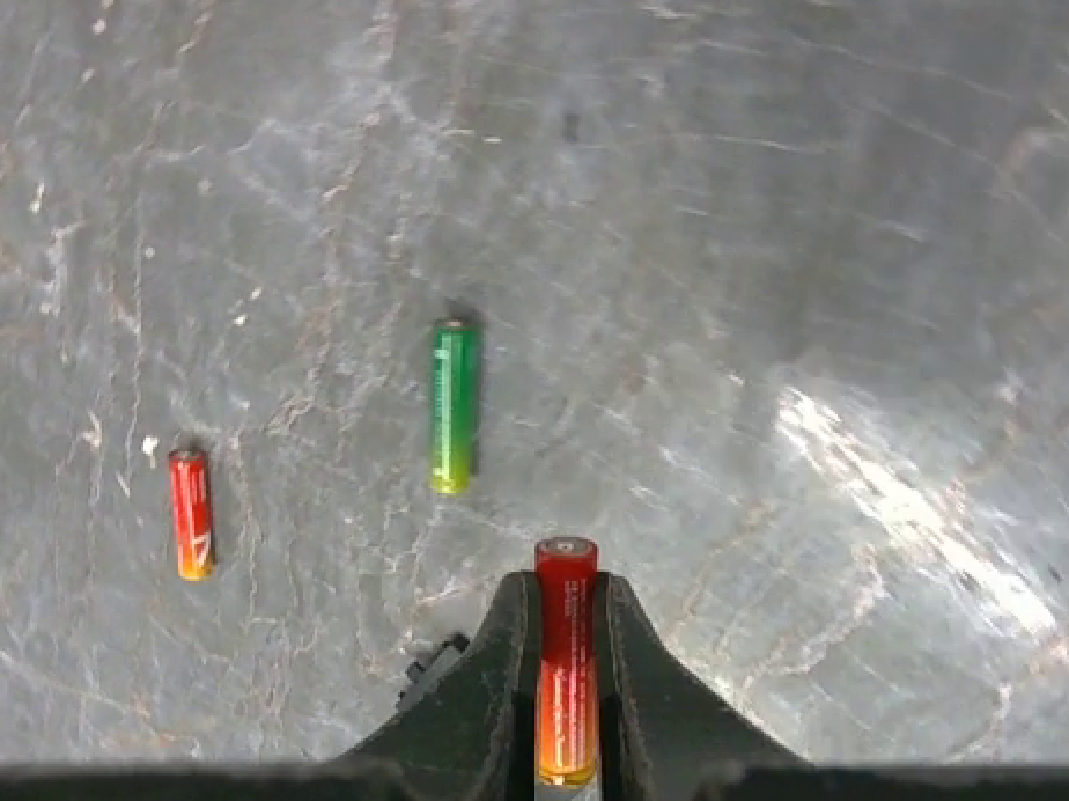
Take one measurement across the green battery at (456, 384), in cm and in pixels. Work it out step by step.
Actual size ≈ 4.4 cm
Edge pixels: (456, 318), (456, 494)
Apparent size = 494 − 318 = 176 px
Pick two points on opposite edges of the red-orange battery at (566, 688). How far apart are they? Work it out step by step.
Actual size ≈ 3.9 cm
Edge pixels: (566, 538), (566, 783)
Apparent size = 783 − 538 = 245 px
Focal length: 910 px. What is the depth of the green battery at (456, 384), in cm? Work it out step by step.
Depth = focal length × actual size ÷ apparent size = 910 × 4.4 ÷ 176 = 22.8 cm
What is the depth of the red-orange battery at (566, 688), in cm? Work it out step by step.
Depth = focal length × actual size ÷ apparent size = 910 × 3.9 ÷ 245 = 14.5 cm
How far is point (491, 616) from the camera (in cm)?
12.6
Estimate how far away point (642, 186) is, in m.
0.185
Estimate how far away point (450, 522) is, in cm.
24.2
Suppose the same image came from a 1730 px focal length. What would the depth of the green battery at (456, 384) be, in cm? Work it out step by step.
Depth = focal length × actual size ÷ apparent size = 1730 × 4.4 ÷ 176 = 43.3 cm
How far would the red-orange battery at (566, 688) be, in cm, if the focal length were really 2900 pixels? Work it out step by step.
Depth = focal length × actual size ÷ apparent size = 2900 × 3.9 ÷ 245 = 46.2 cm
